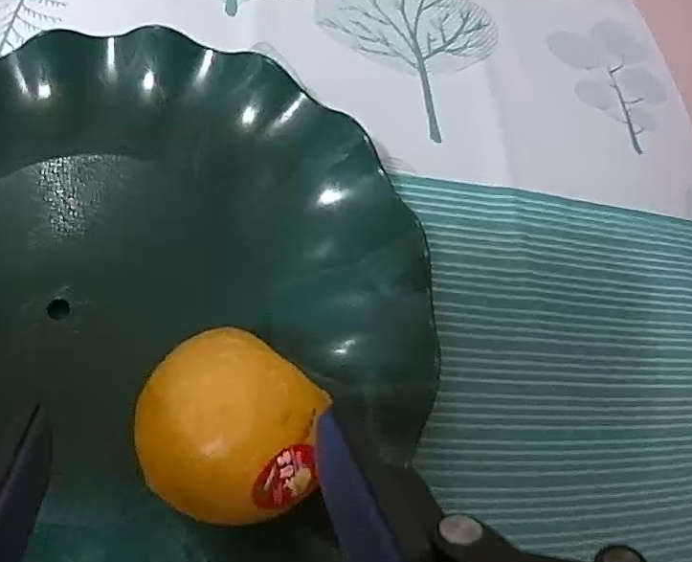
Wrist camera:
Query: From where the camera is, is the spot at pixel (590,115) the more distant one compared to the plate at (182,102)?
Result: yes
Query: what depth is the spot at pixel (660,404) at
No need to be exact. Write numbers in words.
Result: twenty-one centimetres
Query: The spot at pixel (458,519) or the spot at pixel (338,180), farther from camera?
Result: the spot at pixel (338,180)
